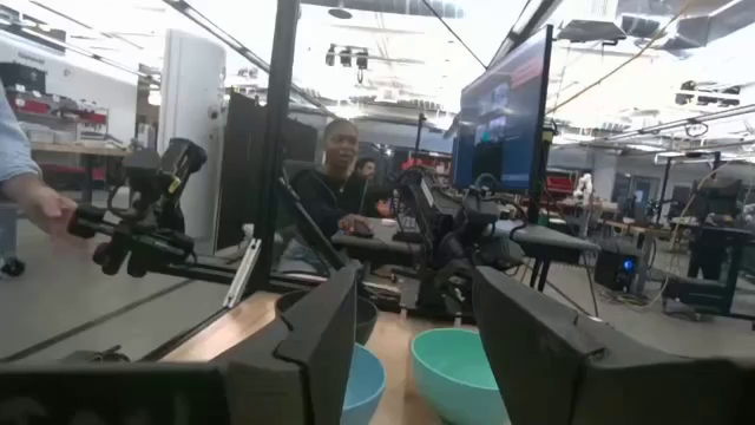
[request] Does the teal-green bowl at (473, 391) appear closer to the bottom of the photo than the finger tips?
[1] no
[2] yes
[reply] 2
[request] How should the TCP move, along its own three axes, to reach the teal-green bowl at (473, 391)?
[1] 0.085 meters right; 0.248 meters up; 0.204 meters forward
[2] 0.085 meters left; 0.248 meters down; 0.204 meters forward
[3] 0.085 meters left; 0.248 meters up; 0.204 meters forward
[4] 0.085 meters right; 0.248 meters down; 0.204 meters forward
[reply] 4
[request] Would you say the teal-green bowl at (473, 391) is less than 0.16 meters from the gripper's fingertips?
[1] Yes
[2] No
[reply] 2
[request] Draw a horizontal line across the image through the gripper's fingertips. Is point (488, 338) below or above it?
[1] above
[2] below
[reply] 2
